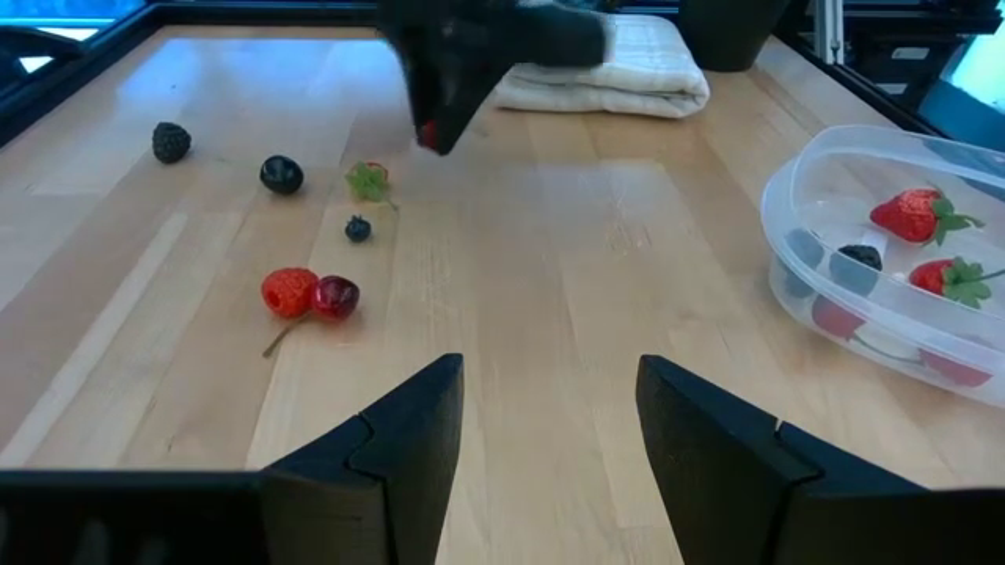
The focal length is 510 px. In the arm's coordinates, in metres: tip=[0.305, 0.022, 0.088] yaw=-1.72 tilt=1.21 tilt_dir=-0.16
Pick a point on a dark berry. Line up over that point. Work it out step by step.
Dark berry: pixel (173, 140)
Spot straight below the gripper: (530, 559)
Offset right in the picture: about -0.236 m
Offset up in the picture: about 0.254 m
Picture right, in the arm's axes = (cos(yaw), sin(yaw)) = (cos(-1.72), sin(-1.72)) = (-0.149, -0.989)
Picture up, in the arm's axes = (-sin(yaw), cos(yaw)) = (0.989, -0.149)
Move = offset right * picture right + offset up * picture up = -0.236 * (-0.149, -0.989) + 0.254 * (0.989, -0.149) = (0.286, 0.196) m
Goal = tip + move = (0.305, 0.022) + (0.286, 0.196) = (0.591, 0.218) m
Distance to move = sqrt(0.286^2 + 0.196^2) = 0.347 m
Lined up before the move (within 0.02 m)? 0.347 >= 0.02, so no
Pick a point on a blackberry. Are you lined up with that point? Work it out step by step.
Blackberry: pixel (853, 273)
Spot straight below the gripper: (530, 559)
Offset right in the picture: about 0.142 m
Offset up in the picture: about 0.100 m
Picture right, in the arm's axes = (cos(yaw), sin(yaw)) = (cos(-1.72), sin(-1.72)) = (-0.149, -0.989)
Picture up, in the arm's axes = (-sin(yaw), cos(yaw)) = (0.989, -0.149)
Move = offset right * picture right + offset up * picture up = 0.142 * (-0.149, -0.989) + 0.100 * (0.989, -0.149) = (0.078, -0.155) m
Goal = tip + move = (0.305, 0.022) + (0.078, -0.155) = (0.383, -0.133) m
Distance to move = sqrt(0.078^2 + (-0.155)^2) = 0.174 m
Lined up (within 0.02 m)? 0.174 >= 0.02, so no
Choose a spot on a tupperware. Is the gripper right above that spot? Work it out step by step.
Tupperware: pixel (922, 335)
Spot straight below the gripper: (530, 559)
Offset right in the picture: about 0.162 m
Offset up in the picture: about 0.074 m
Picture right, in the arm's axes = (cos(yaw), sin(yaw)) = (cos(-1.72), sin(-1.72)) = (-0.149, -0.989)
Picture up, in the arm's axes = (-sin(yaw), cos(yaw)) = (0.989, -0.149)
Move = offset right * picture right + offset up * picture up = 0.162 * (-0.149, -0.989) + 0.074 * (0.989, -0.149) = (0.049, -0.171) m
Goal = tip + move = (0.305, 0.022) + (0.049, -0.171) = (0.354, -0.149) m
Distance to move = sqrt(0.049^2 + (-0.171)^2) = 0.178 m
Lined up (within 0.02 m)? 0.178 >= 0.02, so no
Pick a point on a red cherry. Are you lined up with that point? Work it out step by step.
Red cherry: pixel (336, 291)
Spot straight below the gripper: (530, 559)
Offset right in the picture: about -0.089 m
Offset up in the picture: about 0.110 m
Picture right, in the arm's axes = (cos(yaw), sin(yaw)) = (cos(-1.72), sin(-1.72)) = (-0.149, -0.989)
Picture up, in the arm's axes = (-sin(yaw), cos(yaw)) = (0.989, -0.149)
Move = offset right * picture right + offset up * picture up = -0.089 * (-0.149, -0.989) + 0.110 * (0.989, -0.149) = (0.122, 0.072) m
Goal = tip + move = (0.305, 0.022) + (0.122, 0.072) = (0.427, 0.094) m
Distance to move = sqrt(0.122^2 + 0.072^2) = 0.142 m
Lined up (within 0.02 m)? 0.142 >= 0.02, so no
